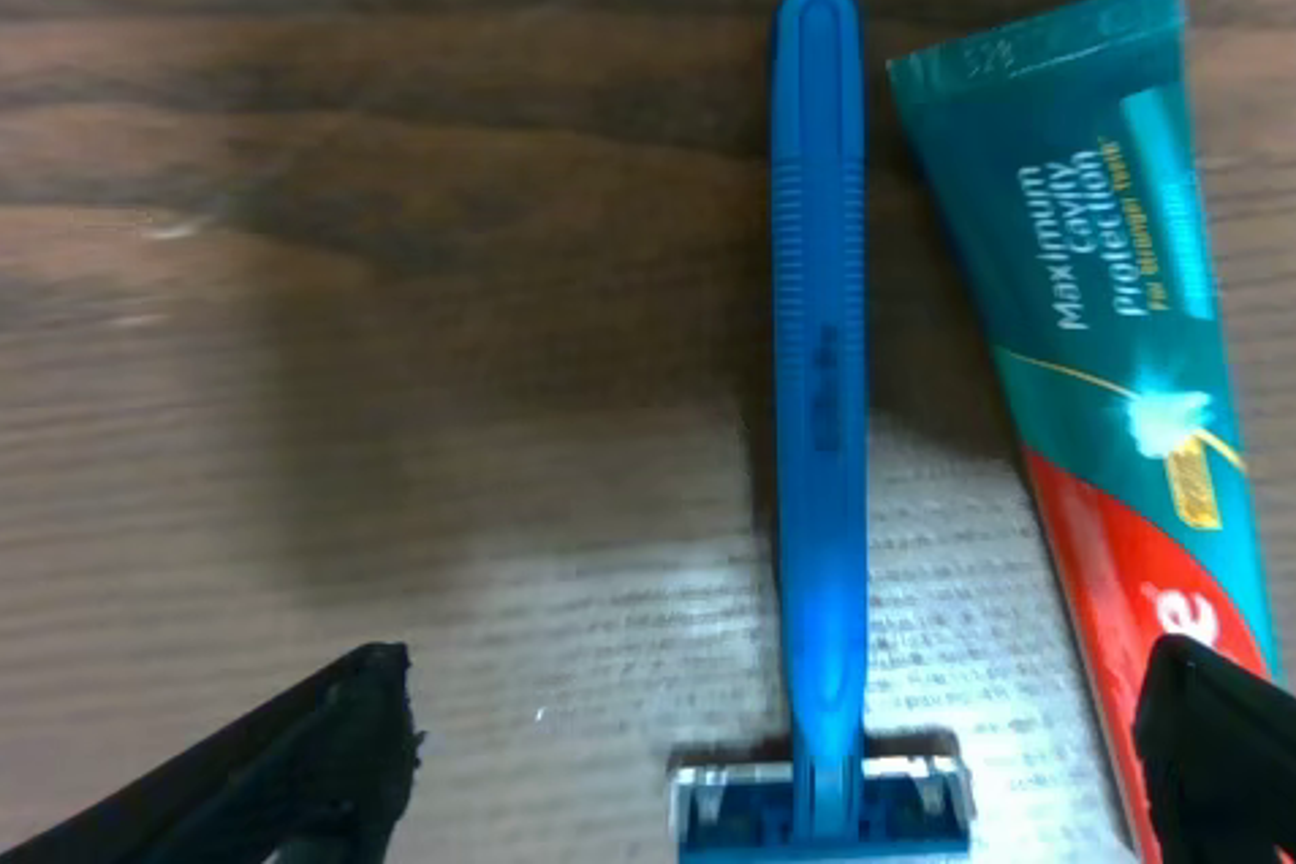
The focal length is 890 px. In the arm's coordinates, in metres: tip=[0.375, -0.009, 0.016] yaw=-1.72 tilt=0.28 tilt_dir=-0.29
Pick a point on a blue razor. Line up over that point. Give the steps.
Blue razor: pixel (832, 805)
Where the gripper would land: (741, 584)
Error right in the picture ≈ 0.012 m
Error up in the picture ≈ -0.027 m
Picture right, in the arm's axes = (cos(yaw), sin(yaw)) = (cos(-1.72), sin(-1.72)) = (-0.149, -0.989)
Picture up, in the arm's axes = (-sin(yaw), cos(yaw)) = (0.989, -0.149)
Move = error right × picture right + error up × picture up = 0.012 × (-0.149, -0.989) + (-0.027) × (0.989, -0.149) = (-0.028, -0.008) m
Goal = tip + move = (0.375, -0.009) + (-0.028, -0.008) = (0.347, -0.017) m
Length of the move = √((-0.028)² + (-0.008)²) = 0.029 m
Lined up already (within 0.02 m)? 0.029 ≥ 0.02, so no
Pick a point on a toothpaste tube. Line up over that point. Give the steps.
Toothpaste tube: pixel (1041, 101)
Where the gripper would land: (741, 584)
Error right in the picture ≈ 0.034 m
Error up in the picture ≈ 0.064 m
Picture right, in the arm's axes = (cos(yaw), sin(yaw)) = (cos(-1.72), sin(-1.72)) = (-0.149, -0.989)
Picture up, in the arm's axes = (-sin(yaw), cos(yaw)) = (0.989, -0.149)
Move = error right × picture right + error up × picture up = 0.034 × (-0.149, -0.989) + 0.064 × (0.989, -0.149) = (0.058, -0.043) m
Goal = tip + move = (0.375, -0.009) + (0.058, -0.043) = (0.433, -0.052) m
Length of the move = √(0.058² + (-0.043)²) = 0.072 m
Lined up already (within 0.02 m)? 0.072 ≥ 0.02, so no
